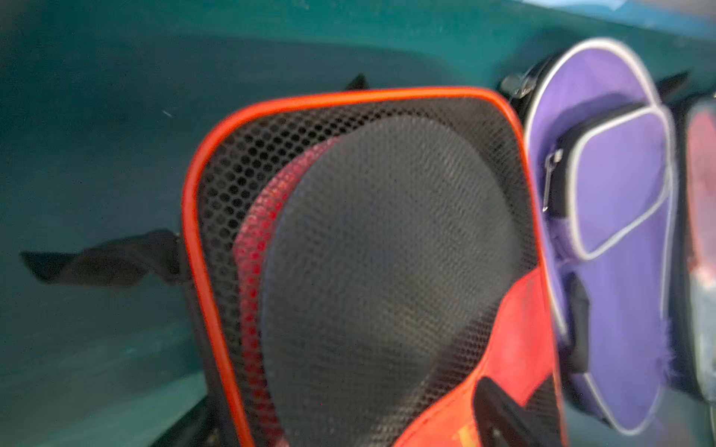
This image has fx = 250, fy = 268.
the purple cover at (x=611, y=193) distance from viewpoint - 18 cm
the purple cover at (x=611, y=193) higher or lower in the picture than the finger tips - Higher
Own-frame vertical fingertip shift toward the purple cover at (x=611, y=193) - Up
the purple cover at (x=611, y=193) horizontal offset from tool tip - Right by 18 cm
